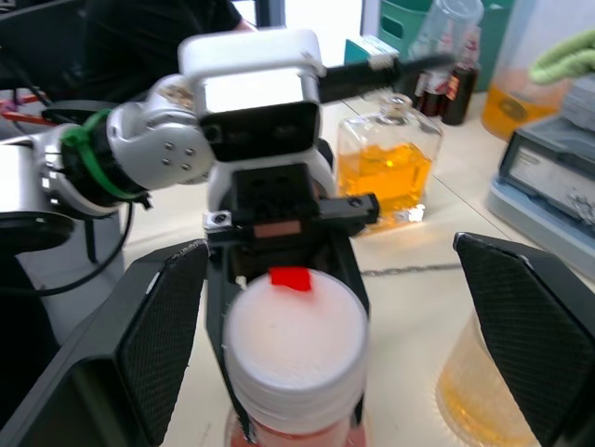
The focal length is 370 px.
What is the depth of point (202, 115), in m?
0.114
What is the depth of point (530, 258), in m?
0.073
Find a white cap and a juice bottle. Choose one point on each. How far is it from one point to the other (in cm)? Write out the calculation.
White cap: at (296, 345), depth ≈ 9.5 cm
Juice bottle: at (389, 146), depth ≈ 35.3 cm
Difference in the image plane ≈ 13.6 cm
Depth difference = 35.3 − 9.5 = 25.8 cm
Straight-line distance = √(difference in the image plane² + depth difference²) = √(13.6² + 25.8²) = 29.2 cm
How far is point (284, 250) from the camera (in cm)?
16.4
